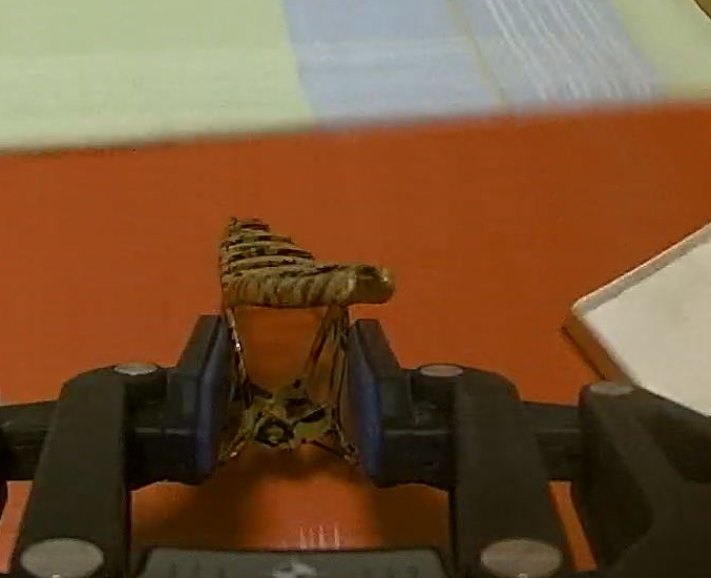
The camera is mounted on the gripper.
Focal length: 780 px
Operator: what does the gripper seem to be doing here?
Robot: gripping a hair clip
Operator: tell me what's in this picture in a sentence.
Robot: a black gripper holds a tiger-striped hair clip over an orange surface, with a white box-like object on the right and a pale green and blue patterned area behind.
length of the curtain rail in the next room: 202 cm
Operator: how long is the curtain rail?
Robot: 202 cm
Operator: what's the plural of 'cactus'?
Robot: cacti or cactuses
Operator: Relative to the tiger-striped hair clip at pixel 292,292, how far back does point 138,96 sit? Answer in a sentence.
Robot: My estimate is 10.6 cm.
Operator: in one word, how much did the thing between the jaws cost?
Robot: unknown
Operator: I want to know how far the tiger-striped hair clip at pixel 292,292 is from point 629,438. Tell me briefly.
Robot: Estimated: 7.1 cm.
Operator: I'd like the distance from the camera to point 659,34. Tell me briefly.
Robot: About 31.6 cm from the camera.
